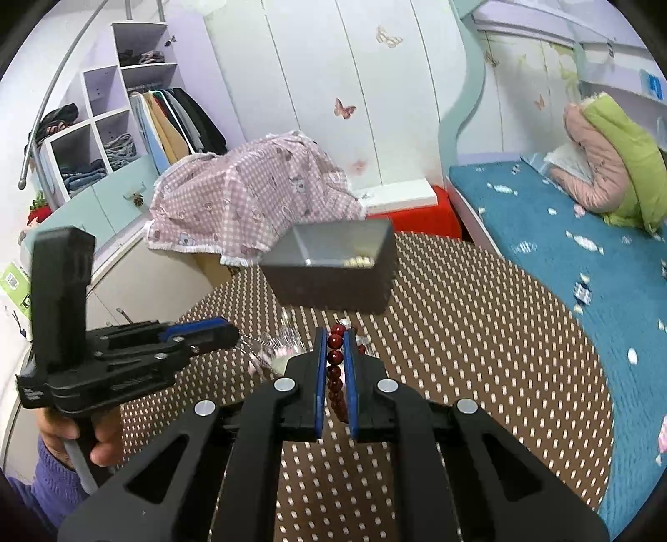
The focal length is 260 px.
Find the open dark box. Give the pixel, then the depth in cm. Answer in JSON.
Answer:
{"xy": [333, 267], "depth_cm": 25.0}

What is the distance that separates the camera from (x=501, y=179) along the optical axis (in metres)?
1.05

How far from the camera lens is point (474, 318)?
231mm

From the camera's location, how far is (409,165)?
1.38 meters

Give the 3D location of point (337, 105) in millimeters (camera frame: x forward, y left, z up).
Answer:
(1213, -27, 919)

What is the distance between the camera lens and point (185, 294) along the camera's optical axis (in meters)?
1.02

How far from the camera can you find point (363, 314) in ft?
0.92

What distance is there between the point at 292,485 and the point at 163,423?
0.577 feet

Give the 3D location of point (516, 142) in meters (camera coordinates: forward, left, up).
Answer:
(1.114, -1.106, 0.779)

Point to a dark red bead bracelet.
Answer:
(334, 367)

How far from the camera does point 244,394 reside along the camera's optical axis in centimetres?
23.2

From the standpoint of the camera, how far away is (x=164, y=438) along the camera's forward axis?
1.90 inches

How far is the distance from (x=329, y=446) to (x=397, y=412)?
14.7 cm

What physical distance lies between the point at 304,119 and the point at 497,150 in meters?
1.16

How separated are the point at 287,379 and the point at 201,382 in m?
0.24

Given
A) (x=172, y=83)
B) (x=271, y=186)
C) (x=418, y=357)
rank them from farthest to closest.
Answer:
1. (x=172, y=83)
2. (x=271, y=186)
3. (x=418, y=357)

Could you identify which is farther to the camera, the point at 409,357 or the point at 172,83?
the point at 172,83

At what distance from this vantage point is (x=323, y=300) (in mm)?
291

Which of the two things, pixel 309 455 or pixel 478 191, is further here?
pixel 478 191
